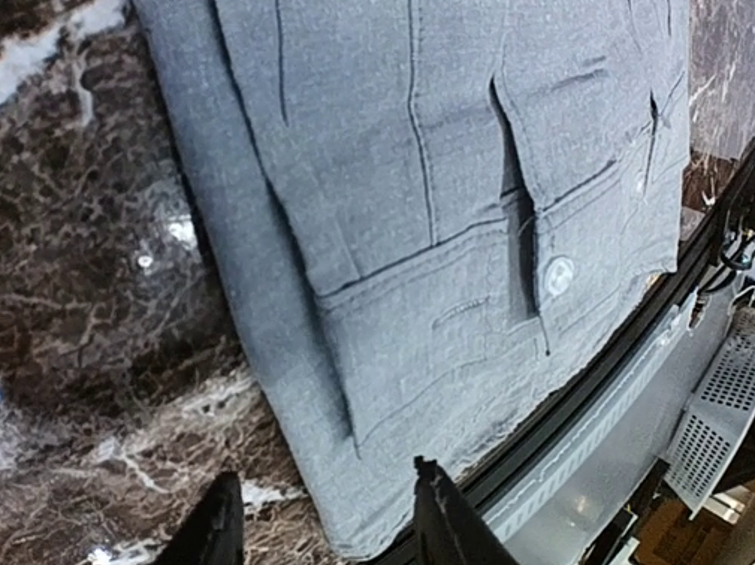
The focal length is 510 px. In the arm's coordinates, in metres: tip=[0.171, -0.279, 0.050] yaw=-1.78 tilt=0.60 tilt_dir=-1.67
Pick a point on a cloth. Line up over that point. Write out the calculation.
Cloth: pixel (373, 29)
Where the gripper would land: (247, 397)
Offset right in the image ≈ 0.031 m
Offset up in the image ≈ 0.083 m
Image right, in the arm's axes = (cos(yaw), sin(yaw)) = (cos(-1.78), sin(-1.78)) = (-0.208, -0.978)
Image up, in the arm's axes = (-sin(yaw), cos(yaw)) = (0.978, -0.208)
Move = offset right × image right + offset up × image up = 0.031 × (-0.208, -0.978) + 0.083 × (0.978, -0.208) = (0.075, -0.048) m
New position = tip + move = (0.171, -0.279) + (0.075, -0.048) = (0.246, -0.327) m
Distance to move = √(0.075² + (-0.048)²) = 0.089 m
Lined up before the move (within 0.02 m)? 0.089 ≥ 0.02, so no
